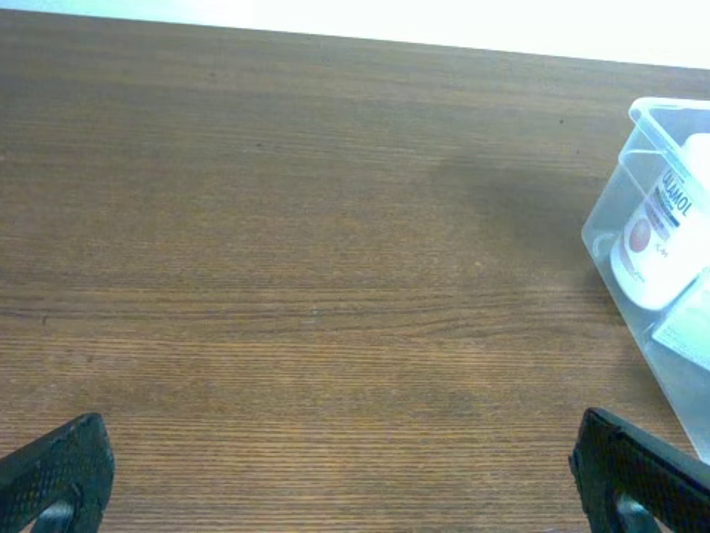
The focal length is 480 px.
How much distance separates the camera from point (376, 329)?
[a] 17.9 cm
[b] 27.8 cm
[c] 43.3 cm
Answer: b
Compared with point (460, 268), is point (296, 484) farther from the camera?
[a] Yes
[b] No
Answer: b
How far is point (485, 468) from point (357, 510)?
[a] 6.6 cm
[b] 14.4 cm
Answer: a
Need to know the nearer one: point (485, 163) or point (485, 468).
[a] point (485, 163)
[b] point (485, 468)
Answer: b
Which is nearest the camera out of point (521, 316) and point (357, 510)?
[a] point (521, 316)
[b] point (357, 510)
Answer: b
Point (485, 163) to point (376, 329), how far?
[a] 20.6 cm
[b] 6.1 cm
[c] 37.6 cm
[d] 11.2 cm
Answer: a
